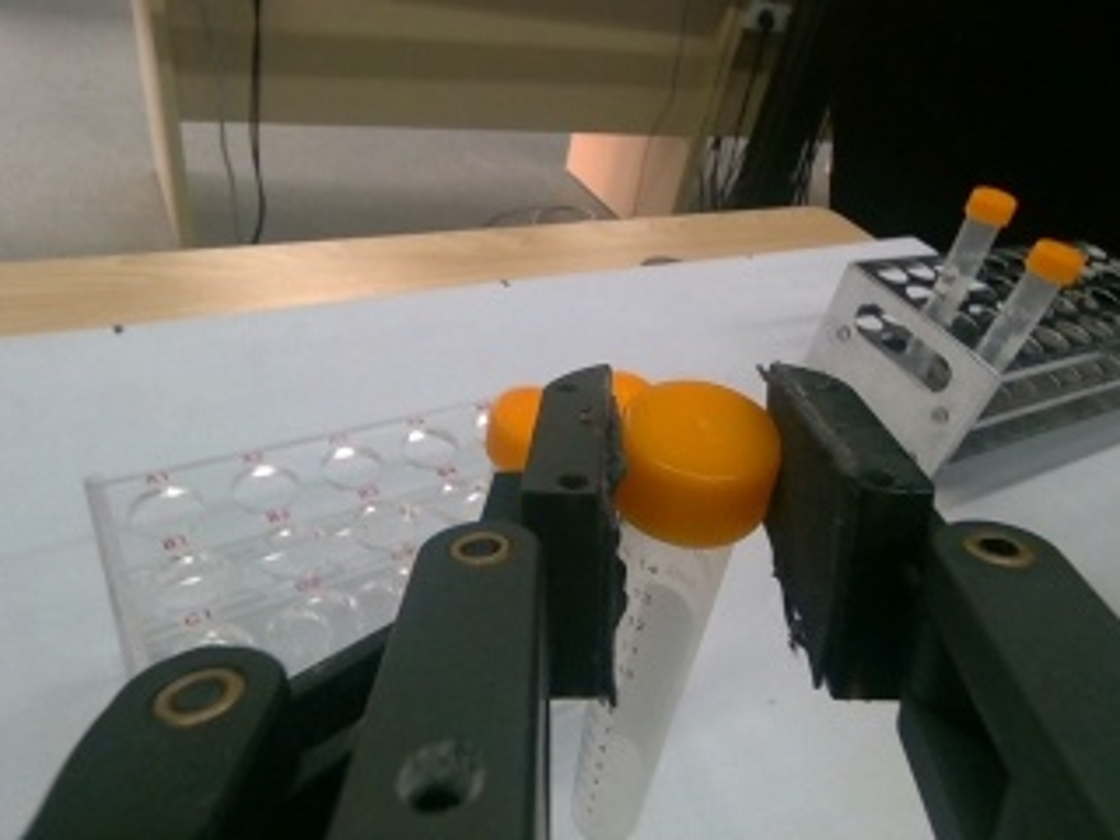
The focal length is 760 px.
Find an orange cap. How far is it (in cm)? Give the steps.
Location: (698, 428)
Edge pixels: (628, 457), (774, 473)
Apparent size = √((774 − 628)² + (473 − 457)²) = 147 px
Real size ≈ 1.9 cm
Distance = focal length × real size / apparent size = 760 × 1.9 / 147 = 9.8 cm
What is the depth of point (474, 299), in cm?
43.1
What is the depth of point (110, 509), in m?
0.187
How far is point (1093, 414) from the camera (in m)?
0.448
